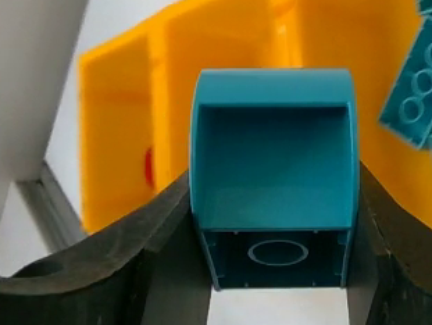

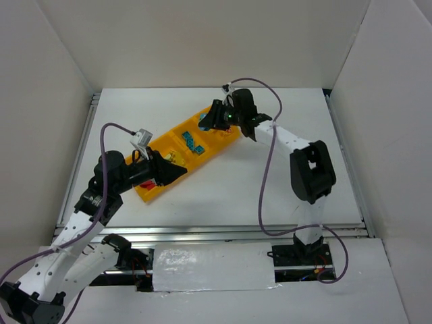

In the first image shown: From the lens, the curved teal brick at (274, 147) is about 0.118 m away.
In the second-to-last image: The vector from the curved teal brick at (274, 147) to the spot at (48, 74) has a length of 0.656 m.
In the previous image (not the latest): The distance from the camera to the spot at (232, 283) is 0.141 m.
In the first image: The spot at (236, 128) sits 0.120 m from the camera.
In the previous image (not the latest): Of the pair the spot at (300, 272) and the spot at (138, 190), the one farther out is the spot at (138, 190).
